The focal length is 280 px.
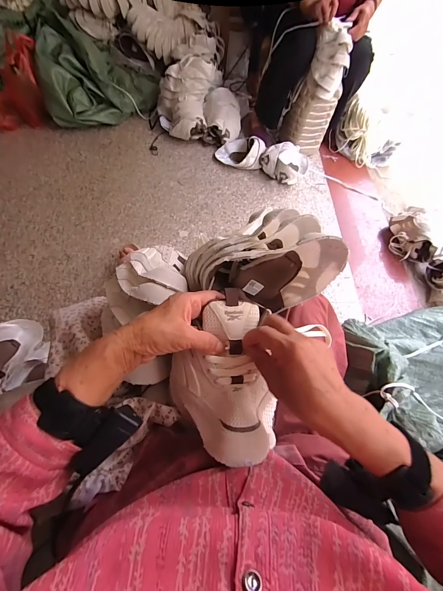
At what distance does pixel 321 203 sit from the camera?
1233 millimetres

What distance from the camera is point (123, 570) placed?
7.39 inches

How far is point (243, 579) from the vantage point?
7.23 inches

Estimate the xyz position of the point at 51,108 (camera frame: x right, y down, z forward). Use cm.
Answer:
(-76.4, -83.9, 126.8)

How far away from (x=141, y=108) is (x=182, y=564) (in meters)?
1.679

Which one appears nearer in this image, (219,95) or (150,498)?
(150,498)

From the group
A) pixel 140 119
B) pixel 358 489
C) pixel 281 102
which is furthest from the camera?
pixel 140 119

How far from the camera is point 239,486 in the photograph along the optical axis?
0.270m

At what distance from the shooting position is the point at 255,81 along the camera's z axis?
4.900ft

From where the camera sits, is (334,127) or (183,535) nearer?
(183,535)

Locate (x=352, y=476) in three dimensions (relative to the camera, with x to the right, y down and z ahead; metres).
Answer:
(0.125, 0.173, 0.270)

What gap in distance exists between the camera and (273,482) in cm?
27.6

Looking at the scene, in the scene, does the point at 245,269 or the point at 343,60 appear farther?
the point at 343,60

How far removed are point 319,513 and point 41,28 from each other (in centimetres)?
189.8

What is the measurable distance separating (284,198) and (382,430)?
111.4 cm

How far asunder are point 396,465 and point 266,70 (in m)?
1.492

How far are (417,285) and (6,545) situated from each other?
128.5 centimetres

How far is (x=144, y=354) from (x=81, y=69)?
1.551 metres

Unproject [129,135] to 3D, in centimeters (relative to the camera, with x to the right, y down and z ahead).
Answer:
(-44.0, -76.8, 135.4)

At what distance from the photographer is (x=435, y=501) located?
24.1 centimetres

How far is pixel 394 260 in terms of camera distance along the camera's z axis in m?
1.112

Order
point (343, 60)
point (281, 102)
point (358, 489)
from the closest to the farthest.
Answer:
1. point (358, 489)
2. point (343, 60)
3. point (281, 102)

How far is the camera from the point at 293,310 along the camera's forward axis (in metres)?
0.459
